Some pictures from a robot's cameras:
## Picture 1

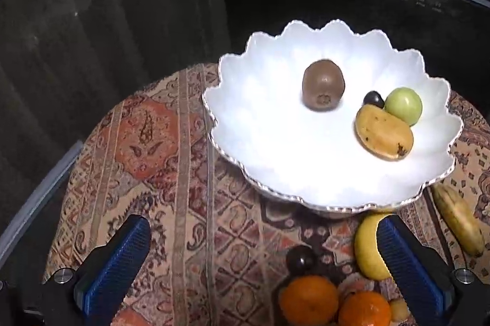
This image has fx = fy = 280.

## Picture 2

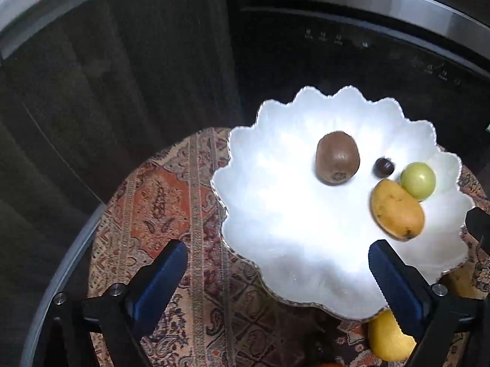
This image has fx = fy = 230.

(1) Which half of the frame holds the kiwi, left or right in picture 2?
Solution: right
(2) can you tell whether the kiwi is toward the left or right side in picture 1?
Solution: right
